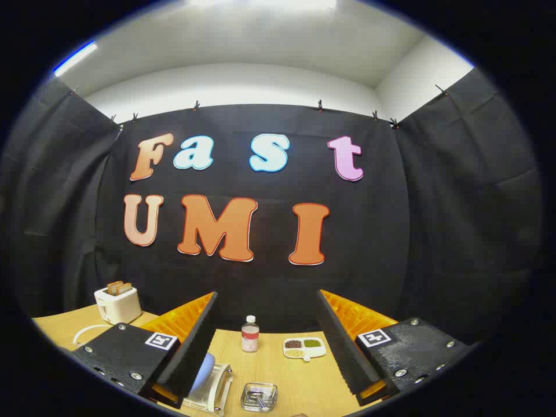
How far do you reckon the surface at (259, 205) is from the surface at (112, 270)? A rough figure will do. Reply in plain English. The surface at (259, 205) and the surface at (112, 270) are 94 centimetres apart.
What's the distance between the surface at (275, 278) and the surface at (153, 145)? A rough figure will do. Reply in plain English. The real-world distance between the surface at (275, 278) and the surface at (153, 145) is approximately 103 centimetres.
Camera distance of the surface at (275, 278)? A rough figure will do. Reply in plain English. From where the picture was taken, the surface at (275, 278) is about 73 centimetres away.
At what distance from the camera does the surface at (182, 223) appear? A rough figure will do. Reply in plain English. In camera coordinates, the surface at (182, 223) has a depth of 76 centimetres.
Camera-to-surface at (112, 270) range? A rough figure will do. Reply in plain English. From the viewpoint of this photo, the surface at (112, 270) is 70 centimetres away.
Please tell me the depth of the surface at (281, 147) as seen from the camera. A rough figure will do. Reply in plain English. From where the picture was taken, the surface at (281, 147) is about 87 centimetres away.
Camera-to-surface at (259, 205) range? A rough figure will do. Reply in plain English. The range from the camera to the surface at (259, 205) is 79 centimetres.
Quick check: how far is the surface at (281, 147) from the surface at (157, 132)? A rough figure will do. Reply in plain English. distance from the surface at (281, 147) to the surface at (157, 132) is roughly 75 centimetres
